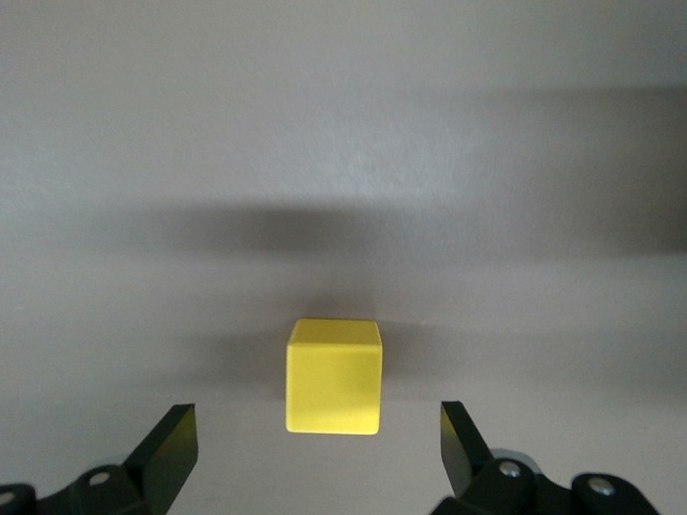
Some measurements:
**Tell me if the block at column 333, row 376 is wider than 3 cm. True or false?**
true

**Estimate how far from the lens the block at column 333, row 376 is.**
8.6 in

